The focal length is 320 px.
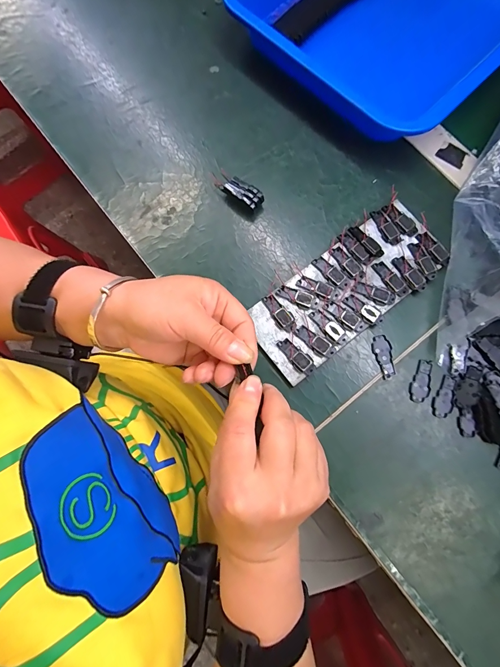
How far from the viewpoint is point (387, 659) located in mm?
772

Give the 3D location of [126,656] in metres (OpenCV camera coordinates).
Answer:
(-0.068, 0.180, 0.177)

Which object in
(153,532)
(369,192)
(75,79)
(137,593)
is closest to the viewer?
(137,593)

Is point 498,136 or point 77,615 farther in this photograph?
point 498,136

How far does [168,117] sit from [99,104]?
0.259ft

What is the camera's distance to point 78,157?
0.323 metres

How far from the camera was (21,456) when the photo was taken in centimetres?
19.1

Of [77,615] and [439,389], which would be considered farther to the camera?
[439,389]

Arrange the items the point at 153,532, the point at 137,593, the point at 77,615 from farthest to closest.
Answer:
the point at 153,532
the point at 137,593
the point at 77,615

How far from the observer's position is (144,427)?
28.8cm

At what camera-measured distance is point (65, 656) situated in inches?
6.48

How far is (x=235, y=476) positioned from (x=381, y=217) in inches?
10.55

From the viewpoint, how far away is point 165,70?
0.351 m

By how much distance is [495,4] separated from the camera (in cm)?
38.1

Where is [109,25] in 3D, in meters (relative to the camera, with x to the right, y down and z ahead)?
(-0.164, -0.361, 0.370)

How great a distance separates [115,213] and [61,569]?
11.22 inches

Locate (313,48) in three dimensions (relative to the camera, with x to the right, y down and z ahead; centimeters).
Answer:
(6.8, -30.6, 33.7)

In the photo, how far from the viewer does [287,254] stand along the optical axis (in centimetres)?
30.5

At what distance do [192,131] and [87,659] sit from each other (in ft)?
1.376

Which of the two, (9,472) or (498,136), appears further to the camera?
(498,136)

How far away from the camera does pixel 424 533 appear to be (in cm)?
25.8

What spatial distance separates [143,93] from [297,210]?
22.0 cm

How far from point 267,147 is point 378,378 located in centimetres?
25.9
